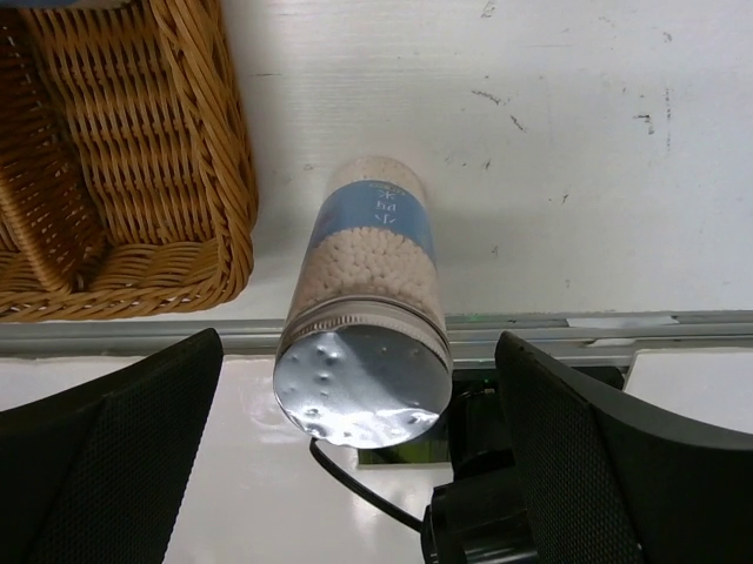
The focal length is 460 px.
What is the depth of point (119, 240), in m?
0.27
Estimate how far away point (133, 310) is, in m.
0.24
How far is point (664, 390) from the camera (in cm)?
34.4
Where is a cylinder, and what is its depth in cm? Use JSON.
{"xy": [365, 364], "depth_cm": 13.8}
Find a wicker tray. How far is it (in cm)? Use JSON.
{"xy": [130, 202], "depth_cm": 26.1}
